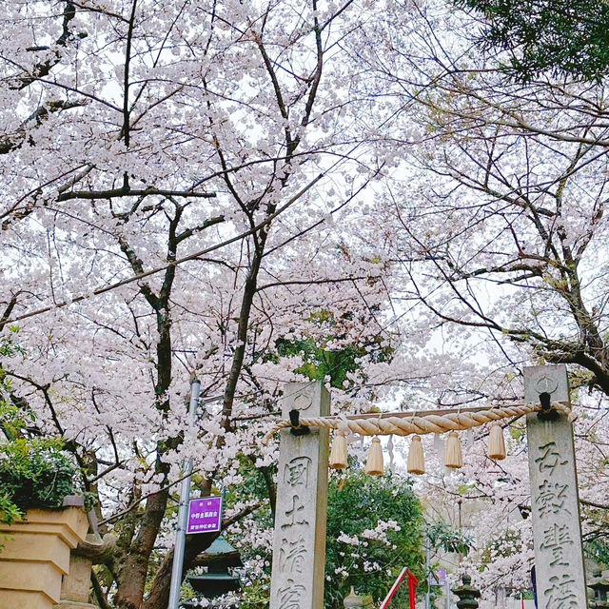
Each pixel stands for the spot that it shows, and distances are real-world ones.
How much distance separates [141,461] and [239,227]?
2.65 meters

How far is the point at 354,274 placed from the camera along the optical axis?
827 centimetres

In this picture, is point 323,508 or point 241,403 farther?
point 241,403

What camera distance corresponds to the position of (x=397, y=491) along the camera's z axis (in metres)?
13.5

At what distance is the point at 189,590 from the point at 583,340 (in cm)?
1073

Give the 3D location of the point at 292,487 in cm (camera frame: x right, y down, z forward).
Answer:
(-7, 108, 400)

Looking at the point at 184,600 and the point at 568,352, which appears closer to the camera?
the point at 568,352

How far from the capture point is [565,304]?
7004mm

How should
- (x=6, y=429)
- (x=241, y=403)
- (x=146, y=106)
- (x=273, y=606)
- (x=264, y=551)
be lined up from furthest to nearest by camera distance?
(x=264, y=551), (x=241, y=403), (x=146, y=106), (x=6, y=429), (x=273, y=606)

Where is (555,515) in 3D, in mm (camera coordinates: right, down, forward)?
(1371, 1153, 3713)

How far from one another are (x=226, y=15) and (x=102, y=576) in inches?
340

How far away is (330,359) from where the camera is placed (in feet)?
38.8

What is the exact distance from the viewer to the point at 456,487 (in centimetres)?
1348

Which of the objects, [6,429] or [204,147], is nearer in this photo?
[6,429]

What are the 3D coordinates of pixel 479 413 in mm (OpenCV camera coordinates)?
(1009, 629, 3922)

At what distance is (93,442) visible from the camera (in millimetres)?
8539

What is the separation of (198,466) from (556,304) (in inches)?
161

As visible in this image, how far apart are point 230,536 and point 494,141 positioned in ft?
28.1

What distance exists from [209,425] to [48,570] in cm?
274

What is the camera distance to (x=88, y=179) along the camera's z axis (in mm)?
7027

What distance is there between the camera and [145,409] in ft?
23.9

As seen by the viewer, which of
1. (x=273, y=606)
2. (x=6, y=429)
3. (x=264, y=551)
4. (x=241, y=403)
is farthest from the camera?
(x=264, y=551)

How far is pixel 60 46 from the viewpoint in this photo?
587 centimetres
